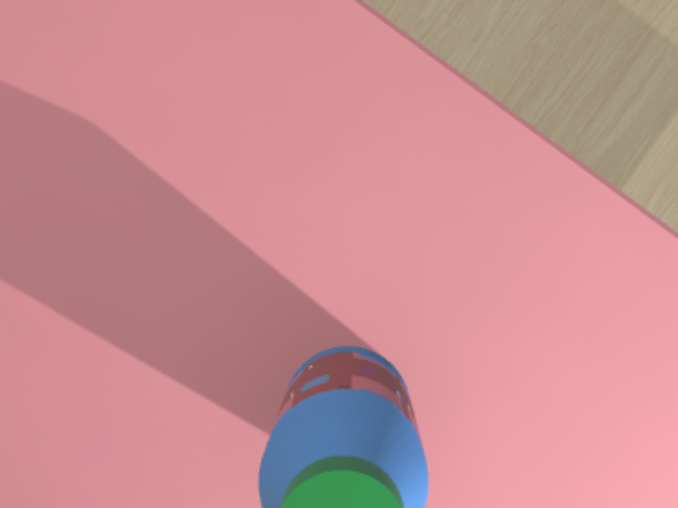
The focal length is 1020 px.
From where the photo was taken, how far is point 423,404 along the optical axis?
365mm

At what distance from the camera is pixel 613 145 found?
1279mm

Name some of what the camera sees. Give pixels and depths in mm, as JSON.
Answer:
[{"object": "bottle", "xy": [344, 474], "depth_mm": 226}]

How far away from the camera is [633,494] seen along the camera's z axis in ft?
1.200

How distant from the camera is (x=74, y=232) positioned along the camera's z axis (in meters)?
0.364

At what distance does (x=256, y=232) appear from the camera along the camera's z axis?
1.192 feet
